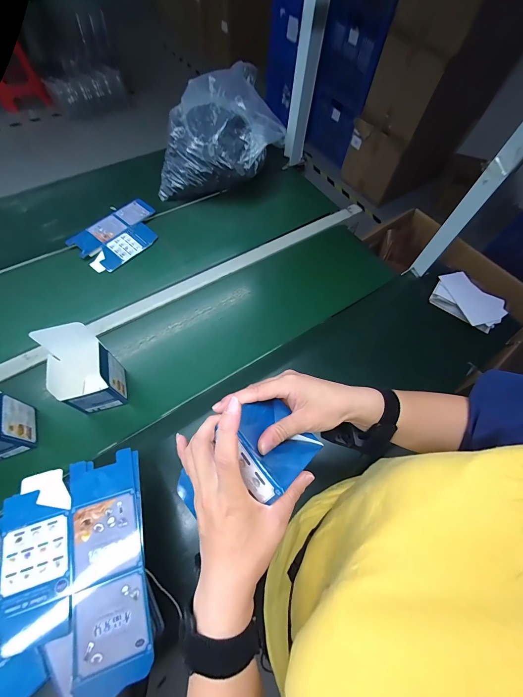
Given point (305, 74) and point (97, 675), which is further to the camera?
point (305, 74)

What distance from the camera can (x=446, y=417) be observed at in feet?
1.048

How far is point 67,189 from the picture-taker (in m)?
0.736

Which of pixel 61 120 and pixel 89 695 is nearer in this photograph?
pixel 89 695

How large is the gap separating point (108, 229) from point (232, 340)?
442 mm

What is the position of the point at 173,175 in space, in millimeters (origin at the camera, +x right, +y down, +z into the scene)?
(-247, -483, 782)

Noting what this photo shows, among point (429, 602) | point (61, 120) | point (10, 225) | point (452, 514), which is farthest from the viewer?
point (61, 120)

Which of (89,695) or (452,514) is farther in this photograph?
(89,695)

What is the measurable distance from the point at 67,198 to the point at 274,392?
81.5 cm

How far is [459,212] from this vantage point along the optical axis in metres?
0.638

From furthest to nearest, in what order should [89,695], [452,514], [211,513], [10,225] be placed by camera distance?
[10,225] > [89,695] > [211,513] > [452,514]

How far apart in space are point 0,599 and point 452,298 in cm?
95.4

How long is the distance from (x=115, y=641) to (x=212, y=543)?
241 millimetres

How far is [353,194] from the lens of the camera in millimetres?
1959

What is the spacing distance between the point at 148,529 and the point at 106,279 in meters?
0.574

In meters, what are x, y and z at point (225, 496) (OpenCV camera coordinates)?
(-0.027, 0.111, 0.210)

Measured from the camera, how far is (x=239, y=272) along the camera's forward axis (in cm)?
75.5

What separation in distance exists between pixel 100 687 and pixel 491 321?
0.921m

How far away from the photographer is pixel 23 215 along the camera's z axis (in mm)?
723

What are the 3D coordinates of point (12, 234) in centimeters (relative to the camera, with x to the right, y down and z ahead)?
(-62.6, -28.6, 70.3)

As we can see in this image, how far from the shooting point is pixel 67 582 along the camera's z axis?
0.331 metres

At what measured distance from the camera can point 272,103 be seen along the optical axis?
2239 mm

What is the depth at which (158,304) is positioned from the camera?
2.224ft
